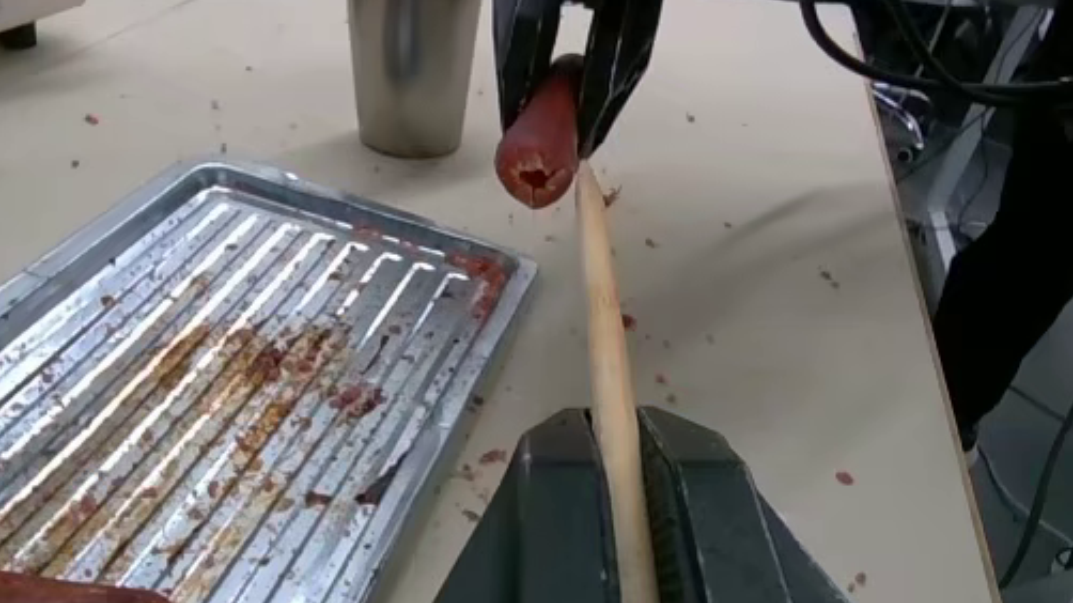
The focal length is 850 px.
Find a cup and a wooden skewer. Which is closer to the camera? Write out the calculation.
Cup: at (411, 37), depth ≈ 34.1 cm
Wooden skewer: at (612, 426), depth ≈ 9.0 cm
Depths: 9.0 < 34.1
Answer: wooden skewer
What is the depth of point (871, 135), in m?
0.472
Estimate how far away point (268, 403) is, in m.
0.237
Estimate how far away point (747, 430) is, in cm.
25.9
